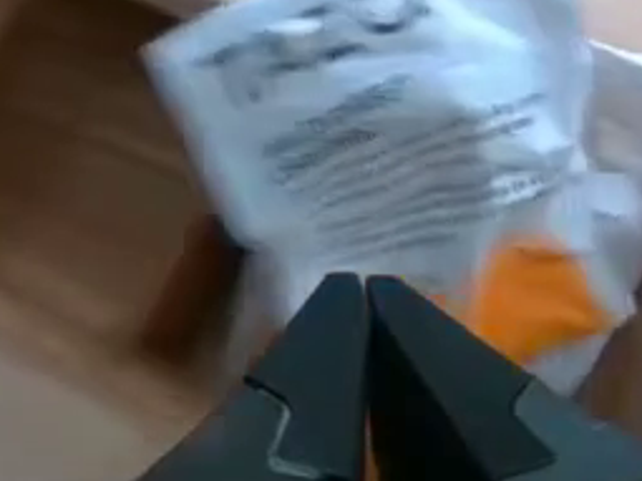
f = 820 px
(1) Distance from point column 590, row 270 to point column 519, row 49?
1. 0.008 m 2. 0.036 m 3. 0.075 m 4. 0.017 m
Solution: 2.
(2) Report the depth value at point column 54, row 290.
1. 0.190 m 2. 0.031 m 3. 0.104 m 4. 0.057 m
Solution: 1.
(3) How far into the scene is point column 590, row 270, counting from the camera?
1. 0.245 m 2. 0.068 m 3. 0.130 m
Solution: 3.
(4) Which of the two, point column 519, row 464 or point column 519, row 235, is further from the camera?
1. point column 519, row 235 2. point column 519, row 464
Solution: 1.
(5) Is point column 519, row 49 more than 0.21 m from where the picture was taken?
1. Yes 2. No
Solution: 2.
